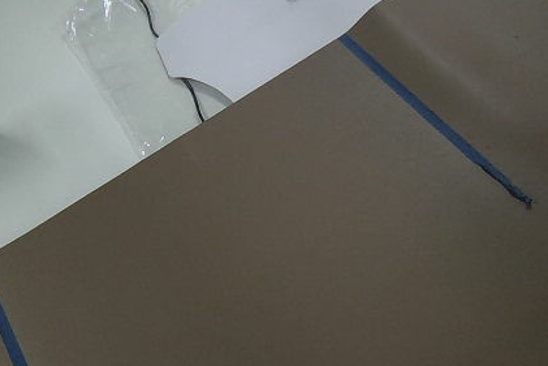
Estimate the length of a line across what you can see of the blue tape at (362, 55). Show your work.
Physical size ≈ 21.5 cm
Edge pixels: (341, 37), (530, 205)
Size in pixels = √((530 - 341)² + (205 - 37)²) = 253 px
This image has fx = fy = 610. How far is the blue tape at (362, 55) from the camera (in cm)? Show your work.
Distance = focal length × physical size / size in pixels = 610 × 21.5 / 253 = 51.8 cm
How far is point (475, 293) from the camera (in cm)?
42.1
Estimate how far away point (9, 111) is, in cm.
61.2
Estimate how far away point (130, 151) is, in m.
0.59
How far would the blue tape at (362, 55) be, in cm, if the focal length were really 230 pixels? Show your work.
Distance = focal length × physical size / size in pixels = 230 × 21.5 / 253 = 19.5 cm
